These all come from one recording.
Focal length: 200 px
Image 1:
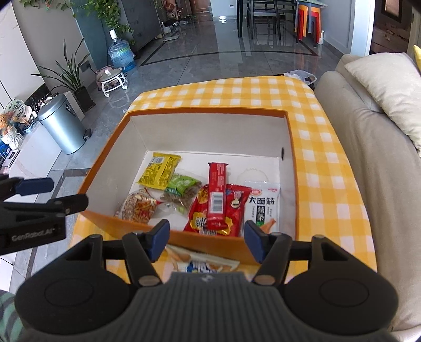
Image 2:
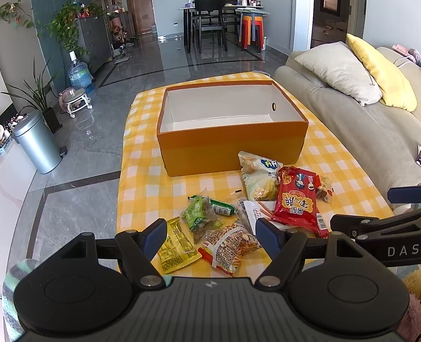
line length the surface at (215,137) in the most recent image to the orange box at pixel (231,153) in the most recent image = 5.1 cm
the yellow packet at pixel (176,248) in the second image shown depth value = 30.1 cm
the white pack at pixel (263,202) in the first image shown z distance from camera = 30.4 cm
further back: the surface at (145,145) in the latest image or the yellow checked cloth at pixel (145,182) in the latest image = The surface at (145,145) in the latest image
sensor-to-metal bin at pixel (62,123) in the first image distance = 98.9 cm
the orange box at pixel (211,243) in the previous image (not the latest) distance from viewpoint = 19.6 cm
